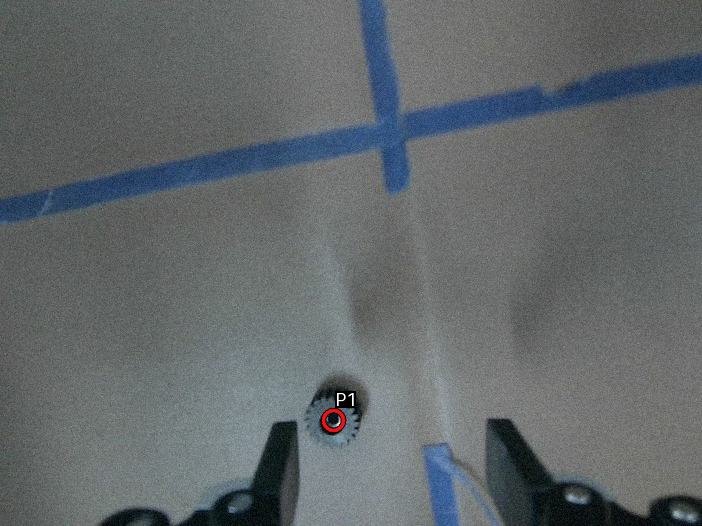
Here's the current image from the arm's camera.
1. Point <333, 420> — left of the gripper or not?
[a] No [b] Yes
b
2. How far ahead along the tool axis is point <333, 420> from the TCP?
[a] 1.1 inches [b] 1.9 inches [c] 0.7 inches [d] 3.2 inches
b
